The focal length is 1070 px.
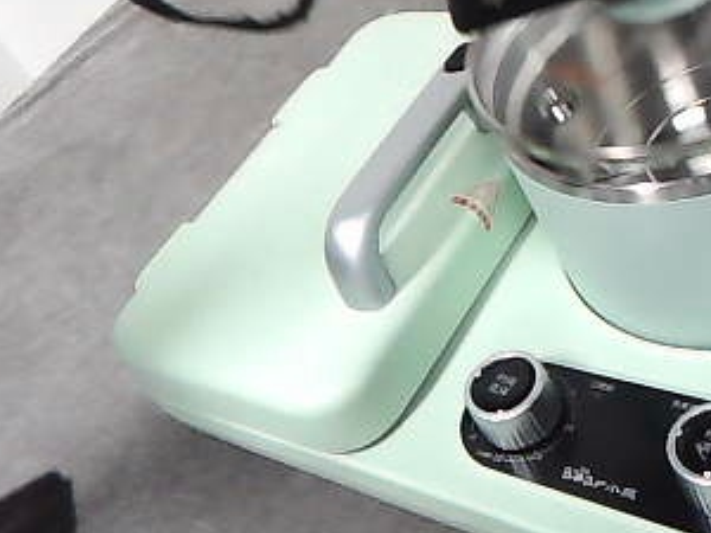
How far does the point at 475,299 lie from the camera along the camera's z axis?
0.46 metres

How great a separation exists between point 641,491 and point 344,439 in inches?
4.89

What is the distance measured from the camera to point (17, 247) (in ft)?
2.62

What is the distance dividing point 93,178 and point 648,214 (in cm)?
55.4

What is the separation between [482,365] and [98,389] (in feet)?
0.99

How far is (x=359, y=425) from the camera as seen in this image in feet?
1.41

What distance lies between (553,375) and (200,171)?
40.6cm

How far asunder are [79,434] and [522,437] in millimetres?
312

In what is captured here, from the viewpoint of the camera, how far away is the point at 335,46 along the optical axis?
0.80m

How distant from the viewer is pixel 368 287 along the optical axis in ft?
1.43

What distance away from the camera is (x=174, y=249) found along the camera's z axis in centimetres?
54.3

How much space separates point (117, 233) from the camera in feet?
2.46

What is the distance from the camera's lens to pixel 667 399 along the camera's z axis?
1.254 ft

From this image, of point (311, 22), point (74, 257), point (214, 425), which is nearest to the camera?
point (214, 425)

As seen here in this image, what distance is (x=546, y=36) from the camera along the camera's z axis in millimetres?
411

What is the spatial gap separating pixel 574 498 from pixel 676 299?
0.08 meters

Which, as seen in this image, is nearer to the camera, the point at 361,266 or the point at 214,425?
the point at 361,266

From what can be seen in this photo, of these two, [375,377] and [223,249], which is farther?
[223,249]

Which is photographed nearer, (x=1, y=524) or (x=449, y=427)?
(x=1, y=524)

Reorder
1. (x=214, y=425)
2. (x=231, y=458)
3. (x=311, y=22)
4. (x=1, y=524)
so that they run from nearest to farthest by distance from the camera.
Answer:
(x=1, y=524) < (x=214, y=425) < (x=231, y=458) < (x=311, y=22)

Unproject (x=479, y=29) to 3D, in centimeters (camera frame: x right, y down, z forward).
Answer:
(4.2, -8.1, 36.1)

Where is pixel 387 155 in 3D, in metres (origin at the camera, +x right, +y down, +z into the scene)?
(0.013, -0.047, 0.446)

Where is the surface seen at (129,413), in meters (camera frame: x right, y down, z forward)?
(-0.126, 0.082, 0.612)
